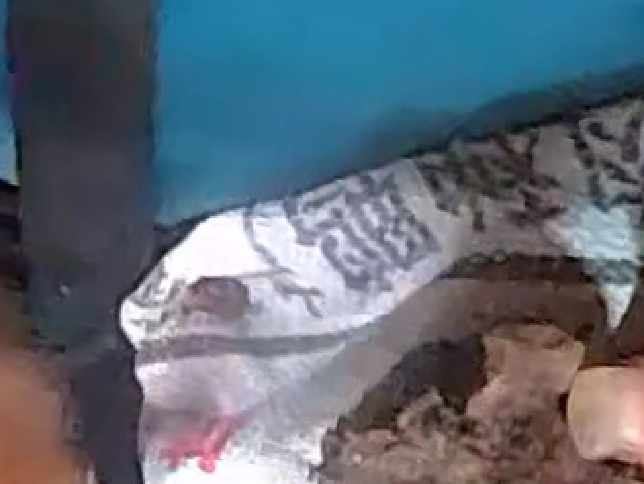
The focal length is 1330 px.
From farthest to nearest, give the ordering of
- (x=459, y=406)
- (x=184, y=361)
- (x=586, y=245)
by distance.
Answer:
(x=184, y=361)
(x=586, y=245)
(x=459, y=406)

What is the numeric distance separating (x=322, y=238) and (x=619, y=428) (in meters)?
0.106

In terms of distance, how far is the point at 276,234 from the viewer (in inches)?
12.06

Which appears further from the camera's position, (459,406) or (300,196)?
(300,196)

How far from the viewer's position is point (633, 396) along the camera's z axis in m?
0.213

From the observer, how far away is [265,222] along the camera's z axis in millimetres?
308

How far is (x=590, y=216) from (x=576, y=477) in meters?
0.075

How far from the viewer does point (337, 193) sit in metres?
0.300

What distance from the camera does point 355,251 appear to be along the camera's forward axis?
0.986ft

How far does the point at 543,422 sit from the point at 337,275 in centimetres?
8.4

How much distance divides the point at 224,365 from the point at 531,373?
132 mm

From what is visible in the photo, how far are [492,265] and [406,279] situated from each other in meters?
0.030

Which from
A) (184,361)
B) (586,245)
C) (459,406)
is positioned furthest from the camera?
(184,361)

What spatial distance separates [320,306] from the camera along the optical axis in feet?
1.047

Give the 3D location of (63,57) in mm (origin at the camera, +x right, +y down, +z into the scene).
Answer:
(-52, -37, 276)

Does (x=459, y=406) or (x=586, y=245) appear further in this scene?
(x=586, y=245)

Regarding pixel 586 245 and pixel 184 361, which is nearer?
pixel 586 245

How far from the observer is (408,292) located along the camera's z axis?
0.301 m

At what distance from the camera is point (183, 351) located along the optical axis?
0.352 meters

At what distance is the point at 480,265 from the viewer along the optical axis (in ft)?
0.908

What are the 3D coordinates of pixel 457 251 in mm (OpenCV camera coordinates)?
(29, 2, 284)

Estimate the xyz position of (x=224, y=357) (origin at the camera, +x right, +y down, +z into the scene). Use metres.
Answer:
(-0.025, 0.029, 0.339)

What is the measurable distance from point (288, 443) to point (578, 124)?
0.313 ft
